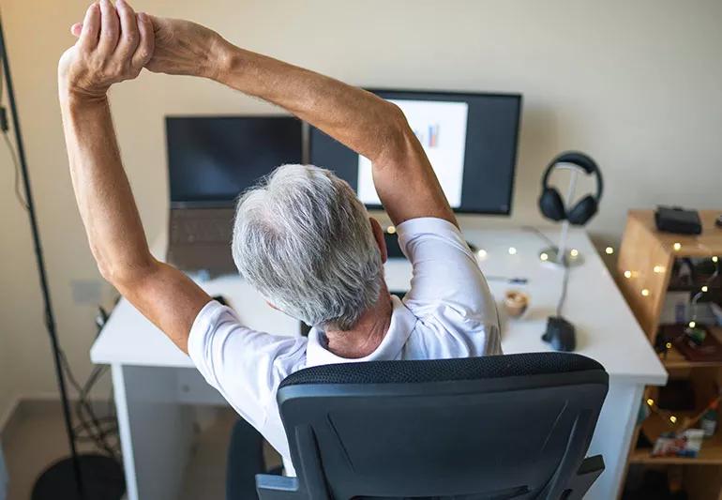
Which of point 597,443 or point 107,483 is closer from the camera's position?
point 597,443

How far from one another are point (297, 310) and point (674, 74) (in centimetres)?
150

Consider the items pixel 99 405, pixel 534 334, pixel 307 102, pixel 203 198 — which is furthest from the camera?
pixel 99 405

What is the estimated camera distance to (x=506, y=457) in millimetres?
777

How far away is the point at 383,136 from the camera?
1007 mm

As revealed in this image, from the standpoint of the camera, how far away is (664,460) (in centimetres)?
186

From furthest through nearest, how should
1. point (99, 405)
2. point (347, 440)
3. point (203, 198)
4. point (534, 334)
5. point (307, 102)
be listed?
point (99, 405)
point (203, 198)
point (534, 334)
point (307, 102)
point (347, 440)

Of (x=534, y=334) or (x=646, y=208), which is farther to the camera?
(x=646, y=208)

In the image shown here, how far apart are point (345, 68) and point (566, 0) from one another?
61cm

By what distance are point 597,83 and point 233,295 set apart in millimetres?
1145

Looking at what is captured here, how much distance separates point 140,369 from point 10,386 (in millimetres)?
964

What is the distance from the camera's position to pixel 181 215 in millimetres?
1947

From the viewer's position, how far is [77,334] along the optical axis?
7.79ft

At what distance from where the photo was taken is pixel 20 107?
201 centimetres

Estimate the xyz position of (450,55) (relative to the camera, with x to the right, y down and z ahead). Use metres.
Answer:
(0.25, -0.53, 1.95)

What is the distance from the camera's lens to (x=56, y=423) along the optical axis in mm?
2443

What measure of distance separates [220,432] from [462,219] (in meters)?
1.11

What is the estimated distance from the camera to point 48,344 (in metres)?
2.39

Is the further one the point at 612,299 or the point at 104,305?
the point at 104,305

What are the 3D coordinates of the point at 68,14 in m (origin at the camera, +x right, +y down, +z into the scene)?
(-0.78, -0.63, 1.90)

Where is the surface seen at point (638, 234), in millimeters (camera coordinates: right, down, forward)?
(743, -40, 1905)

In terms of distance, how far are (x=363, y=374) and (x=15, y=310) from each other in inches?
76.9

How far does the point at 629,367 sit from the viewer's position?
1.56m
